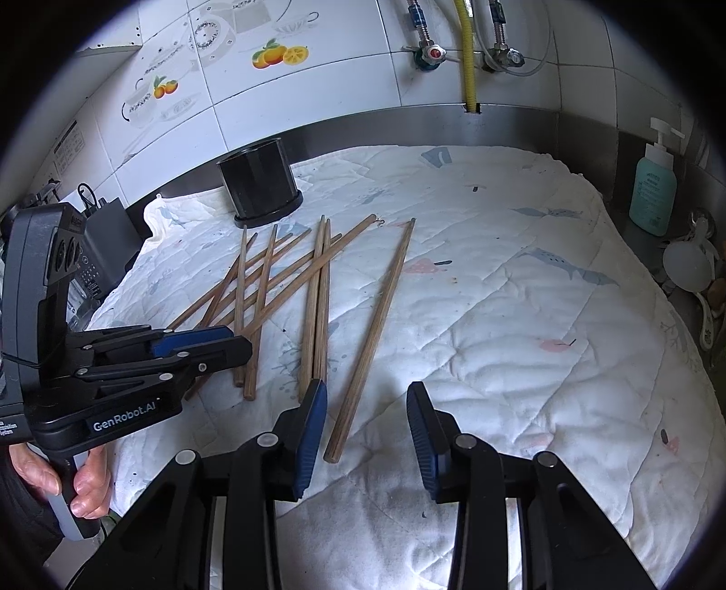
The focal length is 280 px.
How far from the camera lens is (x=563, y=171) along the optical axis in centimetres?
29.9

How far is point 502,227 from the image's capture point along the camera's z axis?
0.794 feet

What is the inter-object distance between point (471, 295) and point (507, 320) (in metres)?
0.032

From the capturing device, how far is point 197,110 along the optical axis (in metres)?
0.355

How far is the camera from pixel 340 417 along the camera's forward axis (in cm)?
13.1

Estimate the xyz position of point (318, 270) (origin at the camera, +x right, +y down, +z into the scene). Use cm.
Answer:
(-4.0, -3.8, 23.7)

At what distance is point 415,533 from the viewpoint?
0.291ft

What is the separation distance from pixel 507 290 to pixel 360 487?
6.21 inches

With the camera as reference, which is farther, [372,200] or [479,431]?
[372,200]

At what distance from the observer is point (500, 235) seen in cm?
23.3

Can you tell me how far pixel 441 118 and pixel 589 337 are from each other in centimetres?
41.3

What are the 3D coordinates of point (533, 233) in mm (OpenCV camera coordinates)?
(164, -78, 227)

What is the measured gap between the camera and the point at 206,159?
432 millimetres

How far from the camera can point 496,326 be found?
0.523ft

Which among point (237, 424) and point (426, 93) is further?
point (426, 93)

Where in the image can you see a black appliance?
[100,245]

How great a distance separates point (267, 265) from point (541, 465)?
270 millimetres
